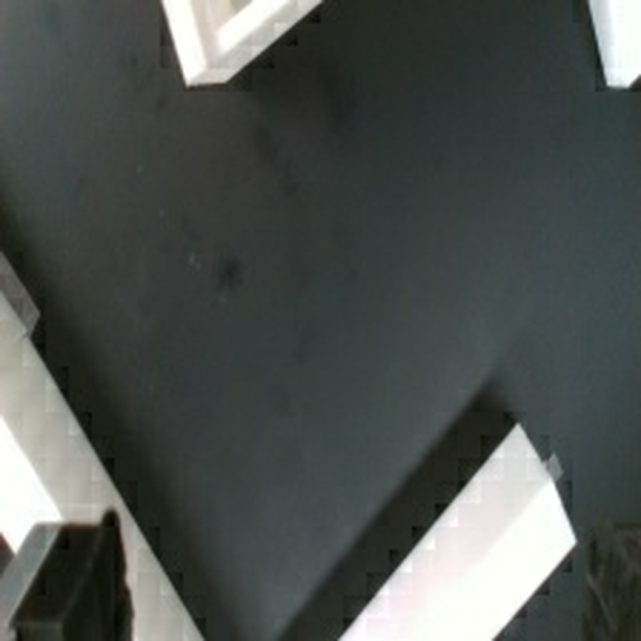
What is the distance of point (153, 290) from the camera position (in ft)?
0.611

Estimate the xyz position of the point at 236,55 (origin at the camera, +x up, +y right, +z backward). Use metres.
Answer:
(0.043, -0.026, -0.134)

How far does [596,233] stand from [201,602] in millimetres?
197

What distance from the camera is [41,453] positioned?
0.174 m

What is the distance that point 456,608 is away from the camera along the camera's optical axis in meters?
0.182

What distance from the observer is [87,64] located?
6.76 inches

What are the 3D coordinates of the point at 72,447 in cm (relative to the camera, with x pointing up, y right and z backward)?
(-3.1, -10.3, -18.6)

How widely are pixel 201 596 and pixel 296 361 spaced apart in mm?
78

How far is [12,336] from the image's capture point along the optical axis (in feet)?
0.590

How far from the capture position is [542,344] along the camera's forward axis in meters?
0.199

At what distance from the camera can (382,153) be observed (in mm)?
183

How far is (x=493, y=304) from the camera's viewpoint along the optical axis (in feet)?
0.640

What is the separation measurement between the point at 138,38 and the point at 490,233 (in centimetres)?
14.7

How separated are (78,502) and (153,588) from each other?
0.040m

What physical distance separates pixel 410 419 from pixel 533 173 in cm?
7.7

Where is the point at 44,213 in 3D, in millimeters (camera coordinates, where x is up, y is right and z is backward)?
(23, -111, -180)

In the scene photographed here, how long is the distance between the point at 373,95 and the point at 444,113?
0.029 metres

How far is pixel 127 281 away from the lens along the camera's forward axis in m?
0.185

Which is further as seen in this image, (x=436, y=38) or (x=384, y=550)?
(x=384, y=550)

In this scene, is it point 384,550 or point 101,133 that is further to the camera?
point 384,550
